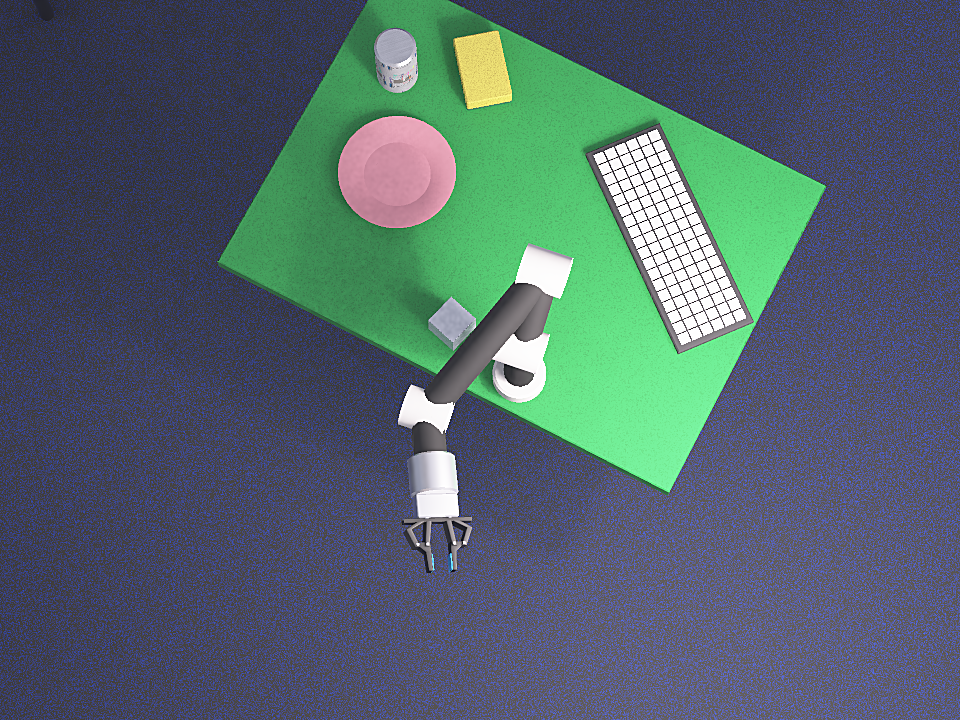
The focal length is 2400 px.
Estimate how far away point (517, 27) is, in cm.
466.8
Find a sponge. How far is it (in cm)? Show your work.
Pixel: (482, 70)
Edges: (475, 34), (490, 105)
Apparent size = √((490 - 475)² + (105 - 34)²) = 73 px
Actual size ≈ 12.0 cm
Distance from the camera = focal length × actual size / apparent size = 2400 × 12.0 / 73 = 394.5 cm
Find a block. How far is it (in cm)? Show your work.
Pixel: (452, 323)
Edges: (439, 337), (465, 309)
Apparent size = √((465 - 439)² + (337 - 309)²) = 38 px
Actual size ≈ 5.9 cm
Distance from the camera = focal length × actual size / apparent size = 2400 × 5.9 / 38 = 372.6 cm
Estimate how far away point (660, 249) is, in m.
3.786
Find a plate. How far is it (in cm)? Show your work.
Pixel: (397, 172)
Edges: (338, 172), (455, 172)
Apparent size = 455 - 338 = 117 px
Actual size ≈ 18.6 cm
Distance from the camera = focal length × actual size / apparent size = 2400 × 18.6 / 117 = 381.5 cm
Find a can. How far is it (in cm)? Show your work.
Pixel: (396, 60)
Edges: (376, 61), (416, 59)
Apparent size = √((416 - 376)² + (61 - 59)²) = 40 px
Actual size ≈ 6.3 cm
Distance from the camera = focal length × actual size / apparent size = 2400 × 6.3 / 40 = 378.0 cm
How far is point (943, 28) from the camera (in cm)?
466.8
